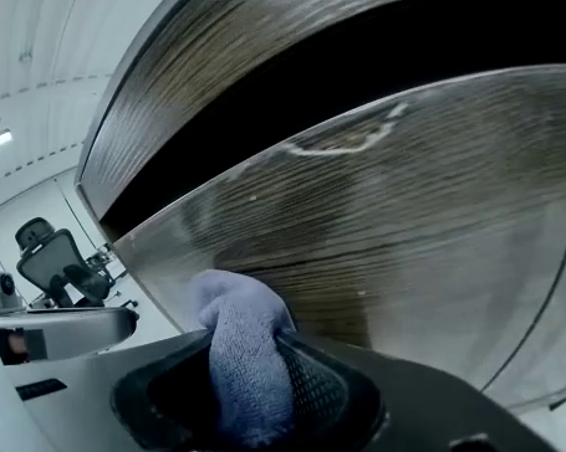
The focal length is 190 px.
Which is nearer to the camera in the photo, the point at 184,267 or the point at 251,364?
the point at 251,364

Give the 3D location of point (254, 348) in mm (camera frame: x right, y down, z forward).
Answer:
(-11, 53, 72)

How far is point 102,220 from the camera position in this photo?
0.494 ft

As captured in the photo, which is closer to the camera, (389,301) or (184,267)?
(389,301)

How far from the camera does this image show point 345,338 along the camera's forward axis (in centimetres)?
12.8

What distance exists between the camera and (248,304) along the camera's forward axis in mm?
91

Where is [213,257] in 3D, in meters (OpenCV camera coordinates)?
(-0.047, 0.021, 0.120)

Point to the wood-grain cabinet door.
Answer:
(447, 195)

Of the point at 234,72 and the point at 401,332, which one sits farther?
the point at 401,332

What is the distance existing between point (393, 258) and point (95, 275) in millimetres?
1827

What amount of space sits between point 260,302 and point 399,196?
0.268ft

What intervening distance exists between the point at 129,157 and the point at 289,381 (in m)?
0.161

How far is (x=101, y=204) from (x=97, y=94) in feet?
11.533

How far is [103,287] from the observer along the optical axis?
41.48 inches

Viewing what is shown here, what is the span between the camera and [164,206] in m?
0.116

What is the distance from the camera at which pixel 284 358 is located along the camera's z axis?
78 millimetres

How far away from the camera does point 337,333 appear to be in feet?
0.401

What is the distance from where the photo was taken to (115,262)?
9.172 ft
